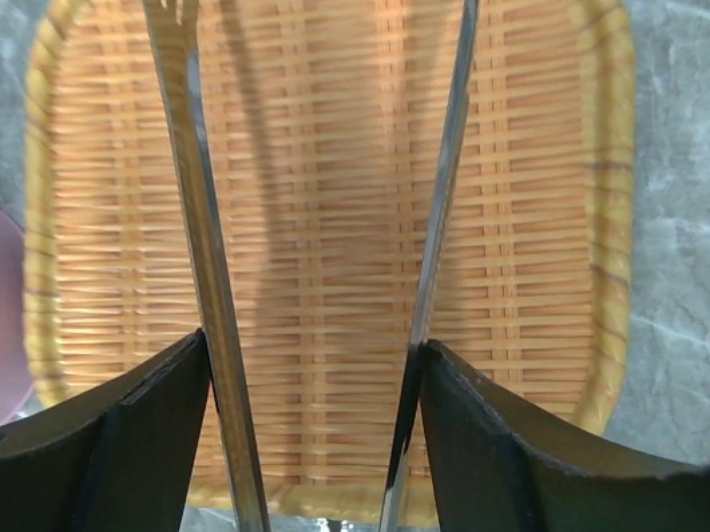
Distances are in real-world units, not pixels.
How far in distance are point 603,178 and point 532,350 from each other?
0.184ft

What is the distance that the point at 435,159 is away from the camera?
0.579ft

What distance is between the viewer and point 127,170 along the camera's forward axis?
0.609ft

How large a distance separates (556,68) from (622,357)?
0.090 meters

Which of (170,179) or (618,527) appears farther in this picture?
(170,179)

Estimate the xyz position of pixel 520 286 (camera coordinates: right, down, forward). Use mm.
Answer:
(53, 7, 168)

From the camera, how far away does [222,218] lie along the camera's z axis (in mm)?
184

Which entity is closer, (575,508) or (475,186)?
(575,508)

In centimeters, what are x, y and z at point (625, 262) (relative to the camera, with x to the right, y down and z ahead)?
(7.9, -0.1, 15.5)

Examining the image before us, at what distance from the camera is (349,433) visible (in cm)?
17.3

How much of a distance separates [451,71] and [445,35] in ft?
0.038

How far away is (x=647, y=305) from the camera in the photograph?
177mm

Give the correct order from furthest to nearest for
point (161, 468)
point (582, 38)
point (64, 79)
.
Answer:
point (64, 79) → point (582, 38) → point (161, 468)

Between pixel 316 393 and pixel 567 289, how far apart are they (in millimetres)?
88

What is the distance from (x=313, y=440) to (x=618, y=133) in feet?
0.441

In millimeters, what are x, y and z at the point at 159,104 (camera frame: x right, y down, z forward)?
(-70, -57, 186)

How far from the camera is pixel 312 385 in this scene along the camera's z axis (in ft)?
0.581

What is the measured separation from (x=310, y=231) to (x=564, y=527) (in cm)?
13.7

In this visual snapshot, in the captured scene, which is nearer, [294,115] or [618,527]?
[618,527]

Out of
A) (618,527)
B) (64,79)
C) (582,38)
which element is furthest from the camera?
(64,79)

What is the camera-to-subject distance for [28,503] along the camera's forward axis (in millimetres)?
60

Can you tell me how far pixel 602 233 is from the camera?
15.8 cm

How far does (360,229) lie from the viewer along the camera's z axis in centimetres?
17.9
